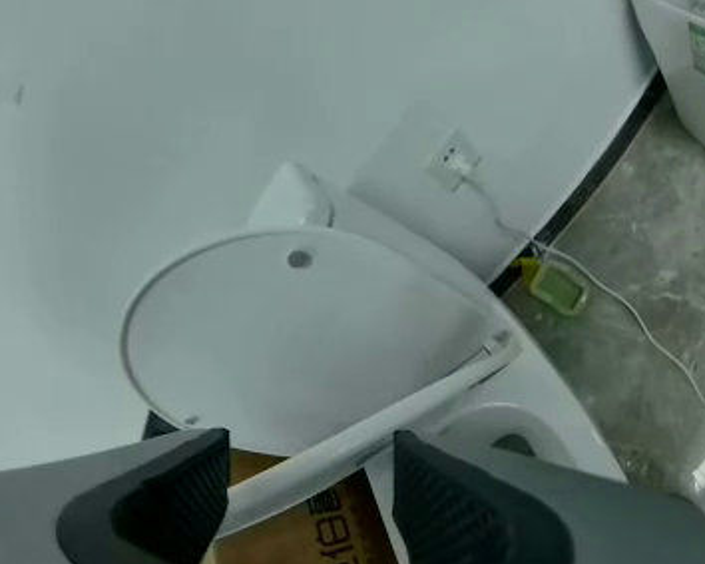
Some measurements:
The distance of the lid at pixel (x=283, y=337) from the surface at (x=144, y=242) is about 0.301 m.
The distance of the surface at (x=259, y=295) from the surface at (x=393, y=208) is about 0.346 m.
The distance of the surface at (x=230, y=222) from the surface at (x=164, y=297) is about 0.235 m.
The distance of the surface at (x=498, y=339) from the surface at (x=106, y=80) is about 0.591 m.
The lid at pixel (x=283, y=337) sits 0.279 m from the camera.
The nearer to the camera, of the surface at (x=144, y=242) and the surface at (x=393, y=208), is the surface at (x=144, y=242).
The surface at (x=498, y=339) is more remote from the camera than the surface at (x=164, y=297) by 0.162 m.
